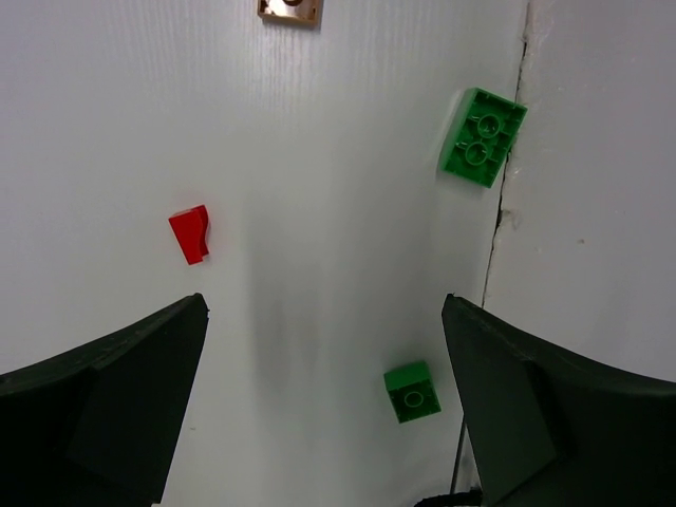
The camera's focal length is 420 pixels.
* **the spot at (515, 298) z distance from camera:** 0.281 metres
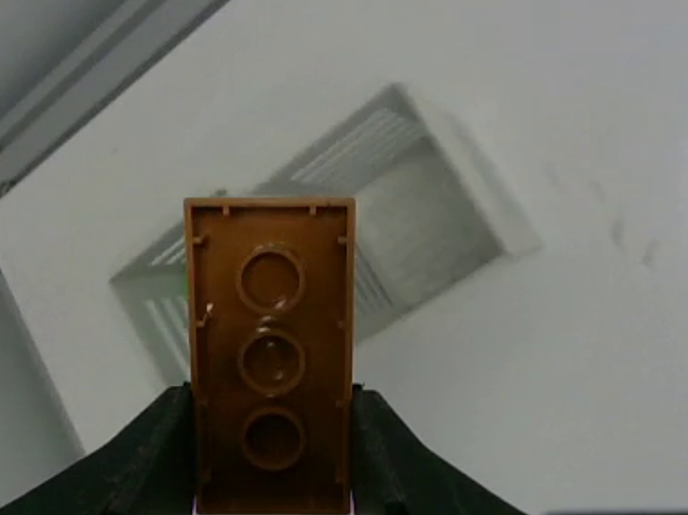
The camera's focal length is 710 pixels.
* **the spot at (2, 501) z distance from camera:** 0.497 metres
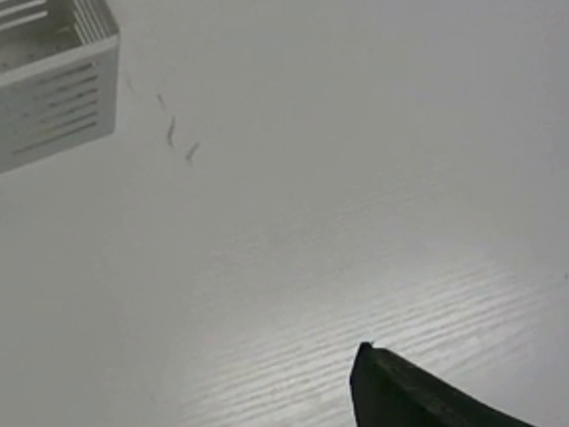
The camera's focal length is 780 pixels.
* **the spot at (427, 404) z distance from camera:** 0.113 metres
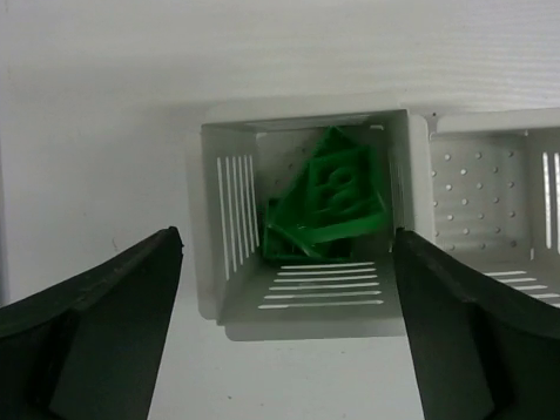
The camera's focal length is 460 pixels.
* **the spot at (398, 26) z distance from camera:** 0.249 metres
